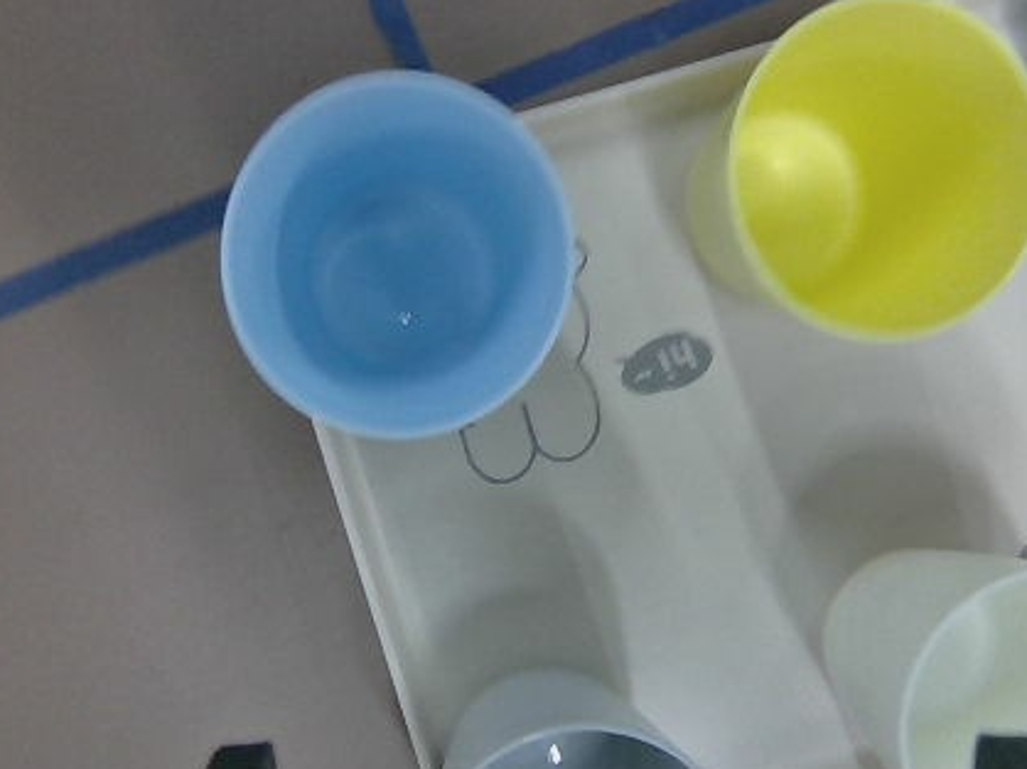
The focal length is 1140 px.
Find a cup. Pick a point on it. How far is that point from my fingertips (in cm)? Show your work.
Where the fingertips would meet: pixel (618, 764), depth ≈ 16.0 cm
Cup: pixel (401, 264), depth ≈ 31.9 cm
Forward = object depth − fingertip depth = 31.9 − 16.0 = 15.9 cm
Right of the fingertips ≈ -4.8 cm
Down from the fingertips ≈ -8.3 cm
Total distance = √(forward² + right² + down²) = √(15.9² + (-4.8)² + (-8.3)²) = 18.6 cm
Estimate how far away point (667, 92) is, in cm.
33.4
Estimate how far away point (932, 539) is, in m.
0.350
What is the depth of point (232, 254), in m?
0.243
